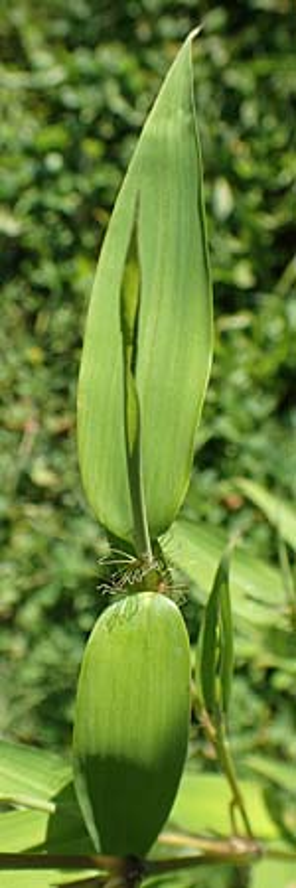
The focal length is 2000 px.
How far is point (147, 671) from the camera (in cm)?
31.1
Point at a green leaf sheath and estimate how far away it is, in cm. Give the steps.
Position in the image: (156, 320)
Opposite edges: (129, 537), (192, 36)
Size in pixels = sqrt((192 - 129)^2 + (537 - 36)^2) = 505 px
Real size ≈ 8.0 cm
Distance = focal length * real size / size in pixels = 2000 * 8.0 / 505 = 31.7 cm
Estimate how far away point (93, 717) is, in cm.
31.4
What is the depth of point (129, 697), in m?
0.31
